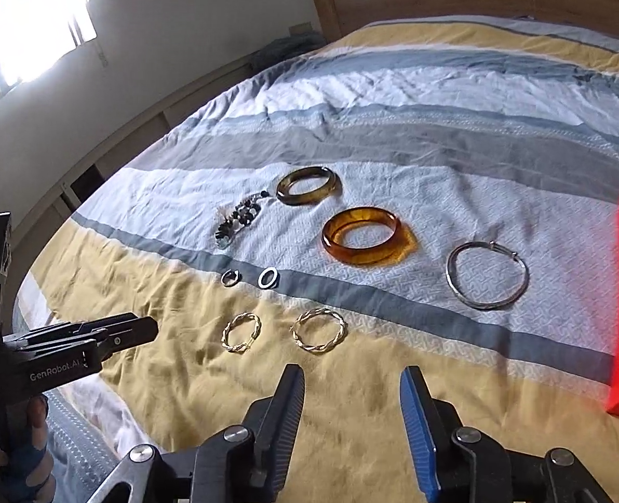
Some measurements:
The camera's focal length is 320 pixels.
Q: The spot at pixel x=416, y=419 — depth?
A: 7.9 cm
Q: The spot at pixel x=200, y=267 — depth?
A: 34.9 cm
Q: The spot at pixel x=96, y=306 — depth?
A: 37.9 cm
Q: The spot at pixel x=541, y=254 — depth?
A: 21.9 cm
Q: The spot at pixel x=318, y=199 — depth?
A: 36.7 cm
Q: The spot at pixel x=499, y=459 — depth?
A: 5.1 cm
